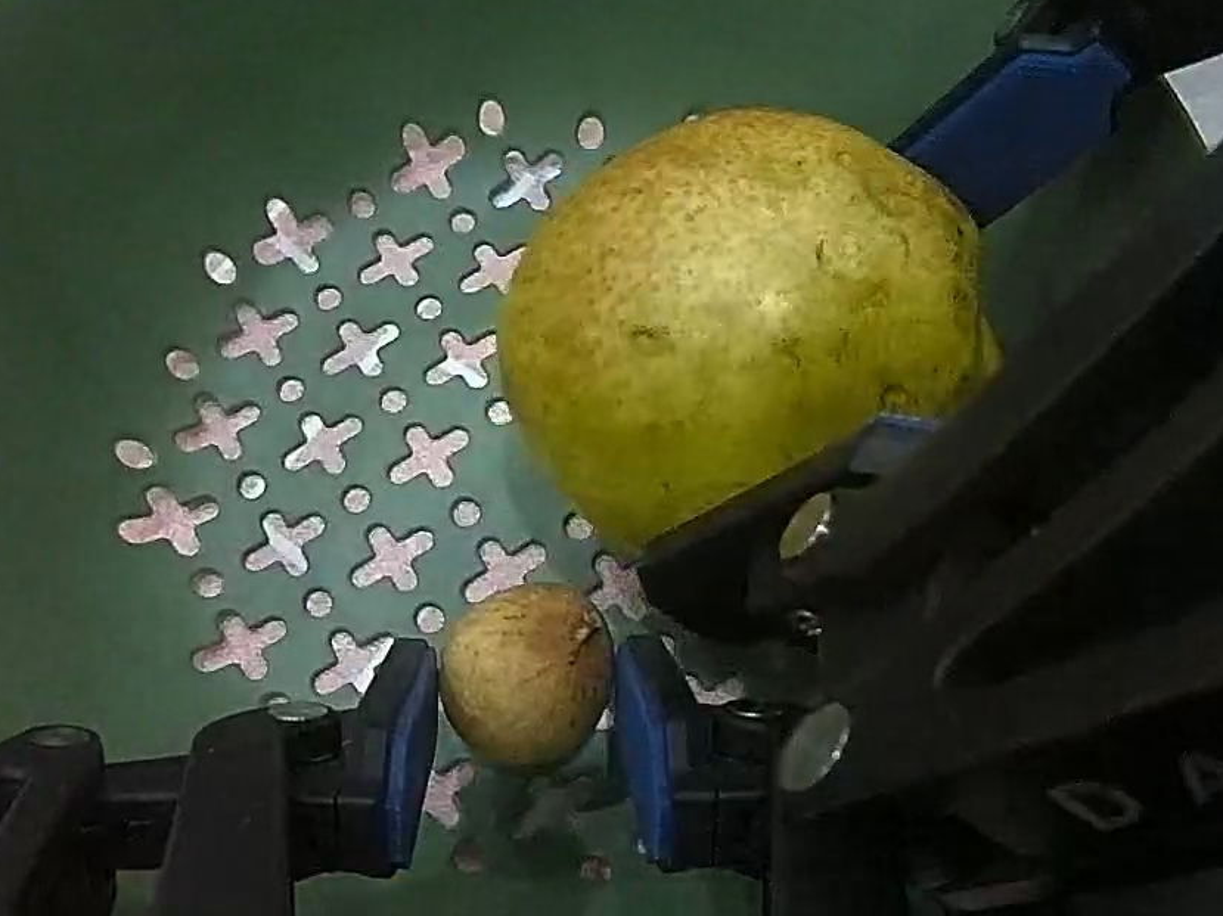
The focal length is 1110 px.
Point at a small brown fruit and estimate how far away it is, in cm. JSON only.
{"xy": [528, 665], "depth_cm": 14.0}
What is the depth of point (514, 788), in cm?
17.1
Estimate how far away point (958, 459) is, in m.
0.07
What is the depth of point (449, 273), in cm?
21.0
